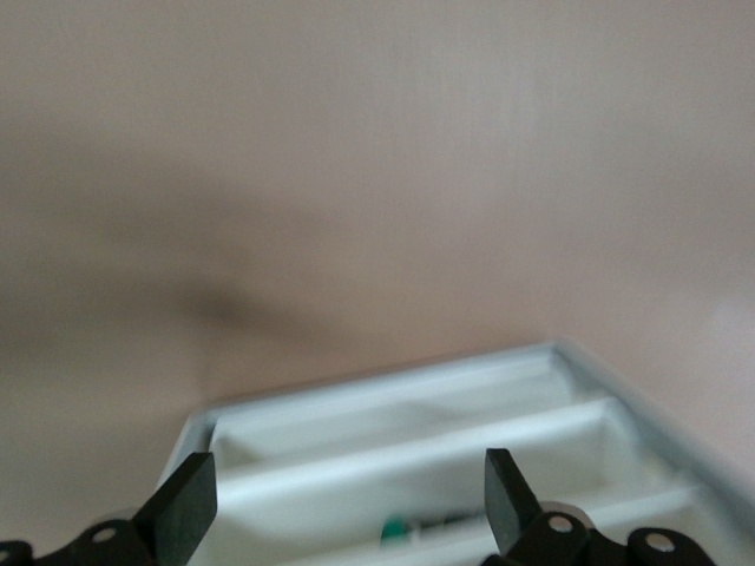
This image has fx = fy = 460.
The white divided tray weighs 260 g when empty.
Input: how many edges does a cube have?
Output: 12 edges
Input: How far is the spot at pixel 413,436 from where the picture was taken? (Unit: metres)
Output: I'd say 0.268 m.
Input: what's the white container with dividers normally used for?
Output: It's normally used for keeping small items sorted in separate compartments.
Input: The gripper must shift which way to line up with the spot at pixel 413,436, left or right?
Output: Right.
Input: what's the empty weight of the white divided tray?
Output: The tray weighs 260 g when empty.
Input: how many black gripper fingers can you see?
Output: There are two black gripper fingers in view.
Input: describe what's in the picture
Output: A blurry wrist-camera view shows two black gripper fingers in front of a white divided tray with a small green and dark item inside, against a plain beige-brown surface.
